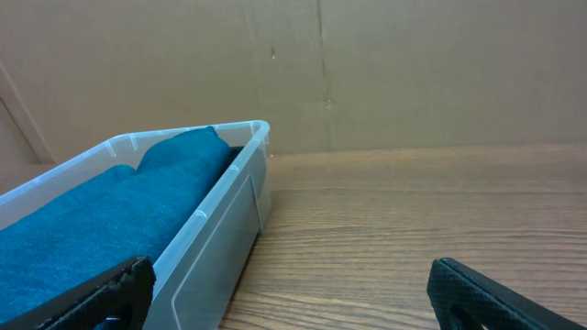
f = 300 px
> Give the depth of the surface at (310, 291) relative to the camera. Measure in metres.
0.324 metres
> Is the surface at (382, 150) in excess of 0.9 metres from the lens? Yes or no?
no
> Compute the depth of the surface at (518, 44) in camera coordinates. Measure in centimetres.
49.9 centimetres
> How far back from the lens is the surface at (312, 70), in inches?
23.7 inches
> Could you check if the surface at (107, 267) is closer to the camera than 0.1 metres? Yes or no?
no
